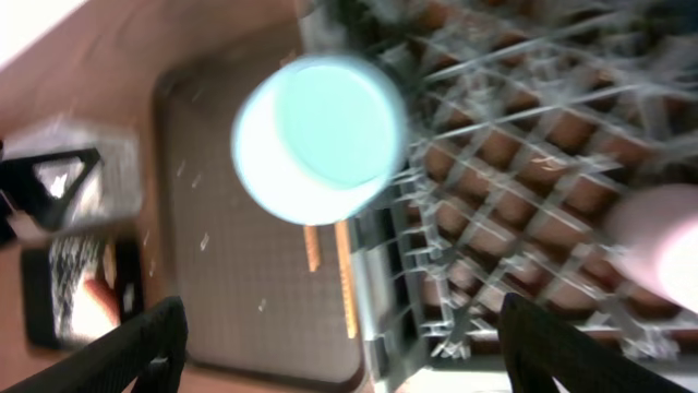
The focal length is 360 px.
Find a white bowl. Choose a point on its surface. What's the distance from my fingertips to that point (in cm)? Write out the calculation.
Where the fingertips would meet: at (344, 324), depth ≈ 9.5 cm
White bowl: at (319, 141), depth ≈ 21.9 cm
Forward = object depth - fingertip depth = 21.9 - 9.5 = 12.4 cm
Right of the fingertips ≈ -1.6 cm
Down from the fingertips ≈ -6.8 cm
Straight-line distance = √(forward² + right² + down²) = √(12.4² + (-1.6)² + (-6.8)²) = 14.2 cm
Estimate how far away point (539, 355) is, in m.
0.081
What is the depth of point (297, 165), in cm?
21.6
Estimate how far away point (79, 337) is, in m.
0.599
